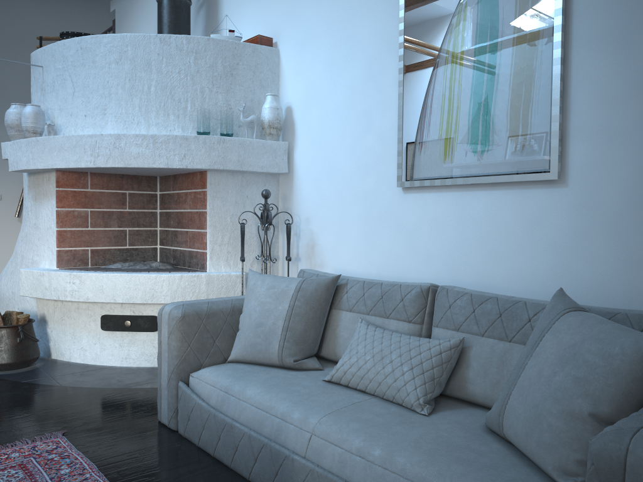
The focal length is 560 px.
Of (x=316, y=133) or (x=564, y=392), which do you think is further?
(x=316, y=133)

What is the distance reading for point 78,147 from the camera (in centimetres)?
377

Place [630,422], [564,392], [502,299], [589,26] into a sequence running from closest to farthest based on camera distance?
[630,422] < [564,392] < [502,299] < [589,26]

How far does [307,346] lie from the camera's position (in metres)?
2.59

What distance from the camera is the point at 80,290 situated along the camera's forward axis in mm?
3808

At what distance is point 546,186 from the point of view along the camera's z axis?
2.57 metres

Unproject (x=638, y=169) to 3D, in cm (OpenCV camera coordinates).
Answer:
(129, -29, 227)

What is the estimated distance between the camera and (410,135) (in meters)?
3.15

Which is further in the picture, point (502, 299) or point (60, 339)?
point (60, 339)

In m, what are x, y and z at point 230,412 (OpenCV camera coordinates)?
(-0.38, 0.72, 2.34)

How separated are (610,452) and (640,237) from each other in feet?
4.64

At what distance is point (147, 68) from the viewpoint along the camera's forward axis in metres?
3.84

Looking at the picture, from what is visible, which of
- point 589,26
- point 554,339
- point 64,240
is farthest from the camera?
point 64,240

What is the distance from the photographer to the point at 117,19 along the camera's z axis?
6.16 meters

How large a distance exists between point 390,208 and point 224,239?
1.29 metres

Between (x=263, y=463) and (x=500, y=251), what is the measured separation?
1.51m

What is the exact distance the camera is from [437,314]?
2286 millimetres

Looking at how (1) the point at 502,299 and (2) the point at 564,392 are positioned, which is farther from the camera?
(1) the point at 502,299

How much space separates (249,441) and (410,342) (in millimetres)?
736

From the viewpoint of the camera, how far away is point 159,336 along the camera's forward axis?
2.79 meters

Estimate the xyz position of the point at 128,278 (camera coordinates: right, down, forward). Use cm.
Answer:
(-130, 26, 375)

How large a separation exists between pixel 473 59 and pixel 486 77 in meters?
0.13

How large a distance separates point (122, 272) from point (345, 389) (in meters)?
2.19
